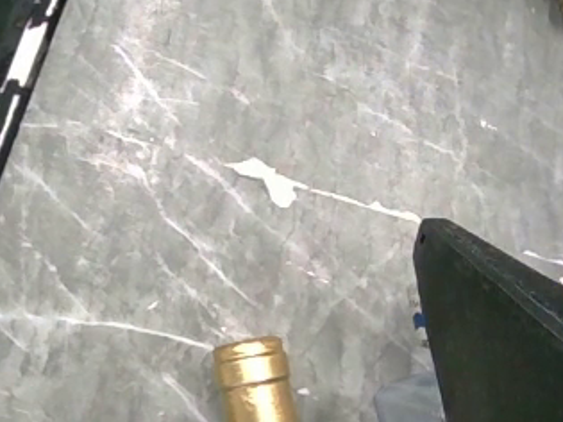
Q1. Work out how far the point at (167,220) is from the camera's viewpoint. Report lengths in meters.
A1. 0.350 meters.

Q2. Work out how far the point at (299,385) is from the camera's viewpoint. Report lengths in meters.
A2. 0.338 meters.

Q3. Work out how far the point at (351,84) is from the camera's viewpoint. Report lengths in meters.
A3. 0.354 meters.

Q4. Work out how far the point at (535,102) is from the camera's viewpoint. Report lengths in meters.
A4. 0.349 meters.

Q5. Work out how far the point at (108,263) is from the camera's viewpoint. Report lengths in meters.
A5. 0.349 meters.

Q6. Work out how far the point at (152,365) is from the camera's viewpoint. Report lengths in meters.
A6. 0.342 meters.

